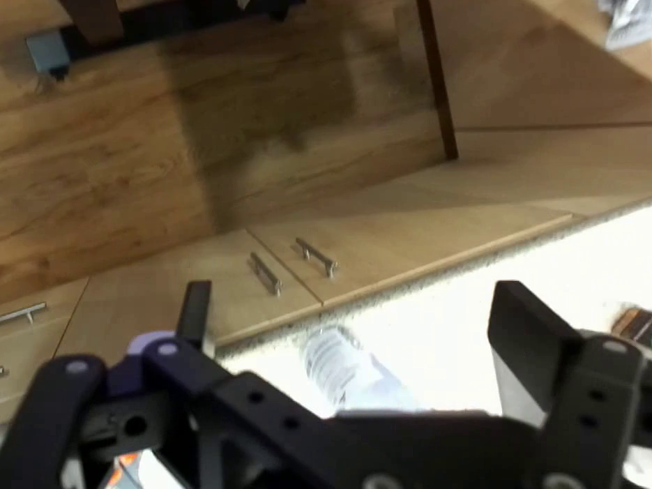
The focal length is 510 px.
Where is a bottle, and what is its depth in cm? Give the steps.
Pixel: (360, 386)
Edges: (333, 405), (376, 360)
Span in the image = √((376 − 333)² + (405 − 360)²) = 62 px
Actual span ≈ 6.0 cm
Distance = focal length × actual span ÷ span in the image = 510 × 6.0 ÷ 62 = 49.4 cm
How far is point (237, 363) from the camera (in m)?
0.582
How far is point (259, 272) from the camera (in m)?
0.920
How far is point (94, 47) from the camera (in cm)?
119.1
